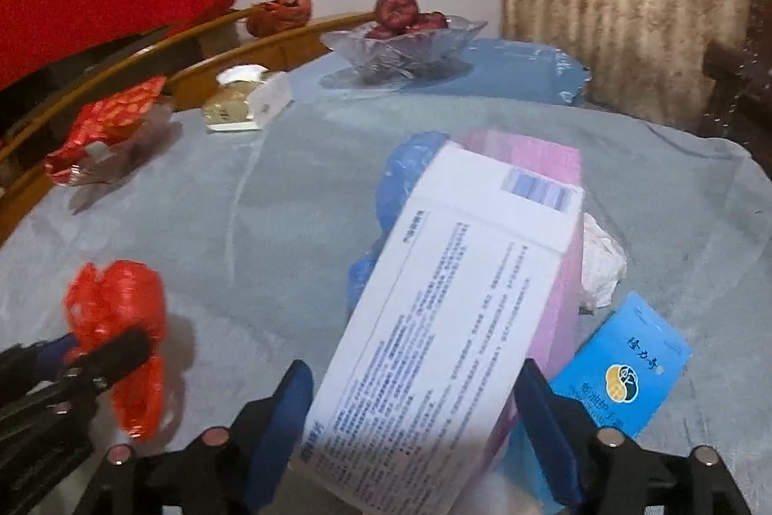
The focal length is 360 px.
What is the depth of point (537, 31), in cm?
179.0
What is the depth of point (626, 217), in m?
0.227
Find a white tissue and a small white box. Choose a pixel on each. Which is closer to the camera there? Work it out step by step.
White tissue: at (603, 256), depth ≈ 17.1 cm
Small white box: at (430, 354), depth ≈ 10.8 cm
Compare the depths: 10.8 < 17.1
Closer: small white box
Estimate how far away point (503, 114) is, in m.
0.328
